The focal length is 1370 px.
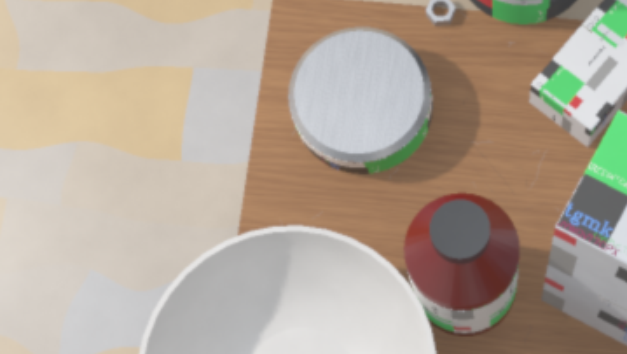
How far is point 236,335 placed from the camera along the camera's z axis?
2.664 feet

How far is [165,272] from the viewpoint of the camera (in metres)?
0.84

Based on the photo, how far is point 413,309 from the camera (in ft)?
2.49

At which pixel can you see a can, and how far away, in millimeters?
(360, 100), 814 millimeters

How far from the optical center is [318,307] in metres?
0.81

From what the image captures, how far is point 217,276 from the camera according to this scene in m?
0.79
